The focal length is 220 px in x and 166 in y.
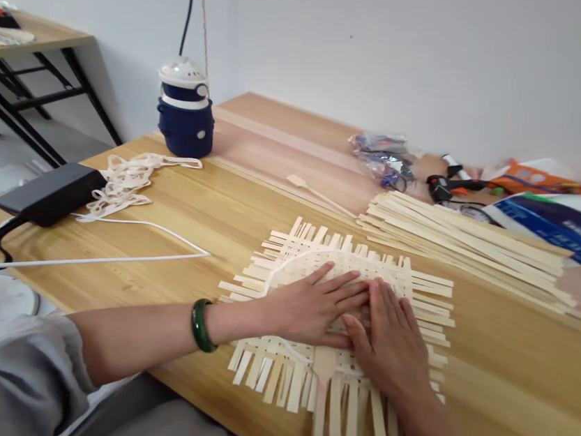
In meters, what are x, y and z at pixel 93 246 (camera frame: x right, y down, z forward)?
(-0.290, 0.056, 0.277)

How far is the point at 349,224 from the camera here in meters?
0.428

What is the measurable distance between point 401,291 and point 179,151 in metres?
0.506

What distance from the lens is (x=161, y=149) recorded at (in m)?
0.448

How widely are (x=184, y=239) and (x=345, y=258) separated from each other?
0.256 m

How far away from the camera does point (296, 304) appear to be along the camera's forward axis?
0.266 meters

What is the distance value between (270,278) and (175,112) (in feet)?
1.271

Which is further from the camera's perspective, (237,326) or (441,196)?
(441,196)

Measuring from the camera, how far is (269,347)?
9.88 inches

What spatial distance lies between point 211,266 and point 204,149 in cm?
31.9

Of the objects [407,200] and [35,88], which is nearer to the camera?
[407,200]

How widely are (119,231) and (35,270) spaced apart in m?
0.121

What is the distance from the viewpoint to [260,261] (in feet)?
1.056

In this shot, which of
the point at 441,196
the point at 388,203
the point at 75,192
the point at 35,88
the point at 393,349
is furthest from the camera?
the point at 35,88

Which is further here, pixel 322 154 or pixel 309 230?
pixel 322 154

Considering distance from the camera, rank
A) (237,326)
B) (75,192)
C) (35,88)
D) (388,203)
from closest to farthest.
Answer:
(237,326)
(75,192)
(388,203)
(35,88)

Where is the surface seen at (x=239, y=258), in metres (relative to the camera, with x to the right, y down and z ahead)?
(-0.078, 0.082, 0.320)

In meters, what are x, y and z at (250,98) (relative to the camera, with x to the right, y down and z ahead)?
(-0.122, -0.453, 0.659)

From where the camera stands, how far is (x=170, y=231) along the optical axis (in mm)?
320

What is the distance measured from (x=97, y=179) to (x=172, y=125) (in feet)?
0.585

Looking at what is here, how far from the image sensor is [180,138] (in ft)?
1.294

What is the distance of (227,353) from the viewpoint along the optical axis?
0.766 ft

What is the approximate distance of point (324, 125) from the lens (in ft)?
2.161
